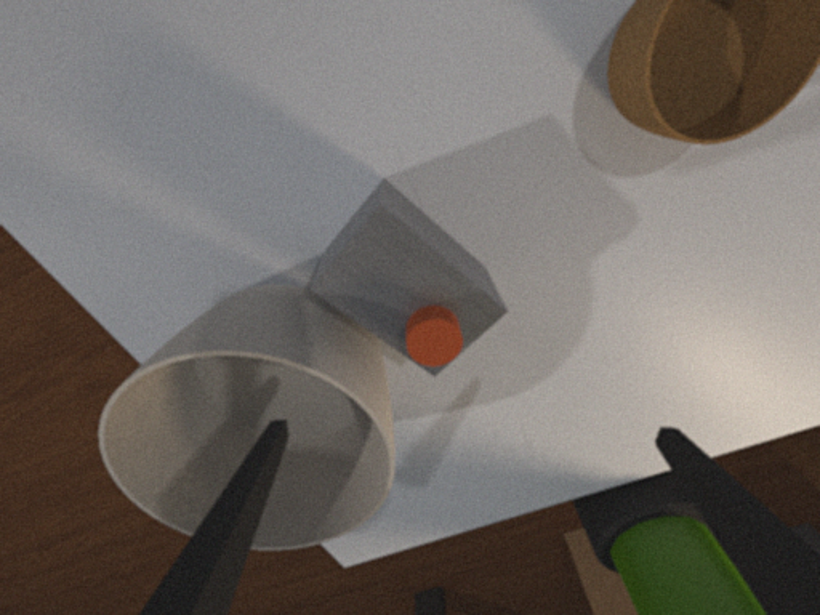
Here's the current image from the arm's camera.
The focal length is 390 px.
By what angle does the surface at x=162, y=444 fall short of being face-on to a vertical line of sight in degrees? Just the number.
85
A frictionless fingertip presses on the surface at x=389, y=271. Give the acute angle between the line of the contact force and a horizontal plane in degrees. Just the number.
90
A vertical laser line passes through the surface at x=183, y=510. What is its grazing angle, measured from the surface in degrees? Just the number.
2
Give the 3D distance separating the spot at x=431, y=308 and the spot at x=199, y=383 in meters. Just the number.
0.15
